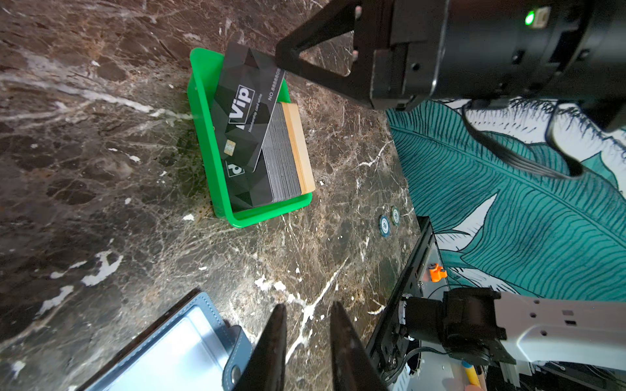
For the black VIP credit card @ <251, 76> to line up with the gripper, a person would need to move it in this view to the right.
For the black VIP credit card @ <251, 76> to end up where the green tray @ <207, 61> is, the camera-frame move is 3.5 centimetres to the left, 1.3 centimetres up and 0.4 centimetres forward.
